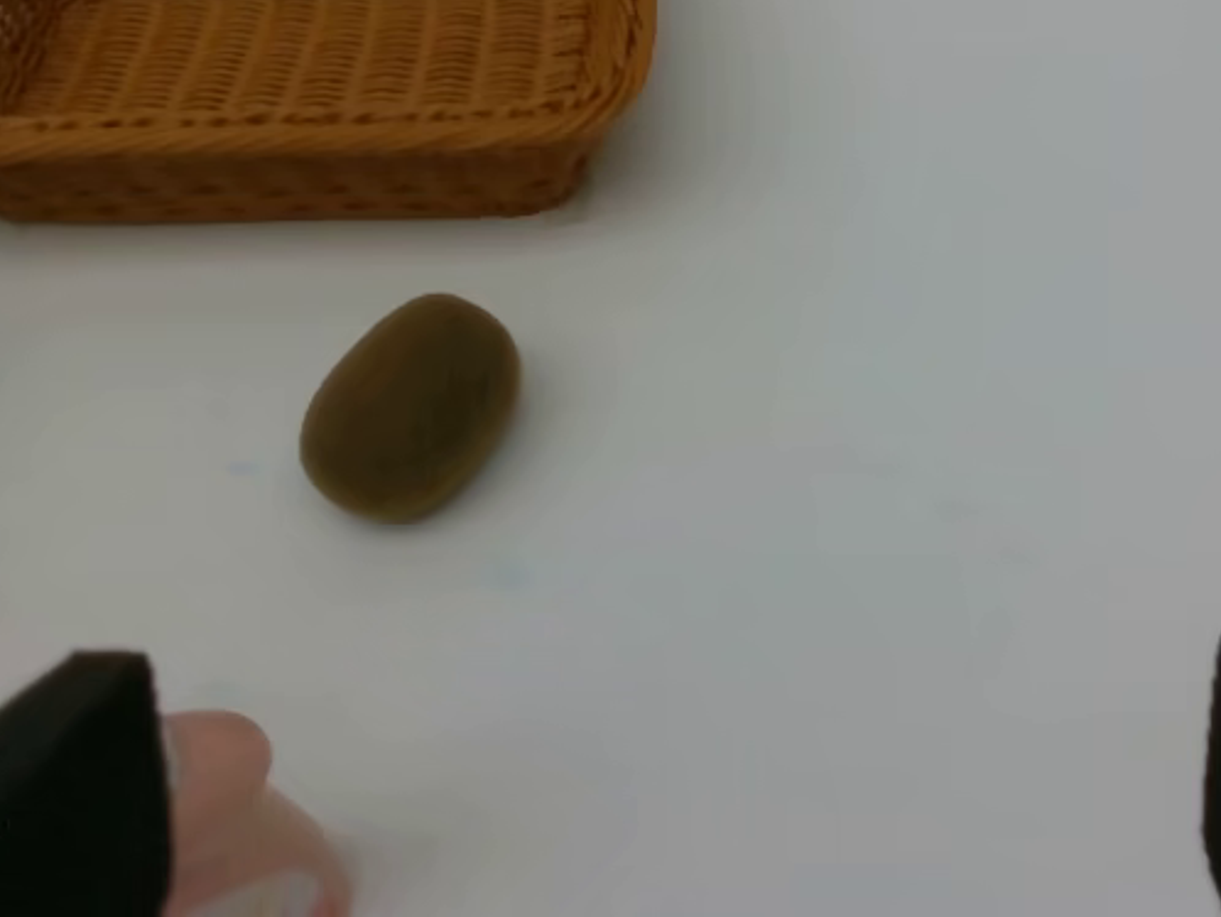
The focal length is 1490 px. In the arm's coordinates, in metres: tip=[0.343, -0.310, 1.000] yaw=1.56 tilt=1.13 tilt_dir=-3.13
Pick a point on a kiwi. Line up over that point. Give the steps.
Kiwi: pixel (413, 408)
Spot straight below the gripper: below the picture
Offset right in the picture ≈ -0.075 m
Offset up in the picture ≈ 0.230 m
Picture right, in the arm's axes = (cos(yaw), sin(yaw)) = (cos(1.56), sin(1.56)) = (0.011, 1.000)
Picture up, in the arm's axes = (-sin(yaw), cos(yaw)) = (-1.000, 0.011)
Move = offset right * picture right + offset up * picture up = -0.075 * (0.011, 1.000) + 0.230 * (-1.000, 0.011) = (-0.231, -0.072) m
Goal = tip + move = (0.343, -0.310) + (-0.231, -0.072) = (0.112, -0.382) m
Distance to move = sqrt((-0.231)^2 + (-0.072)^2) = 0.242 m
Lined up already (within 0.02 m)? 0.242 >= 0.02, so no
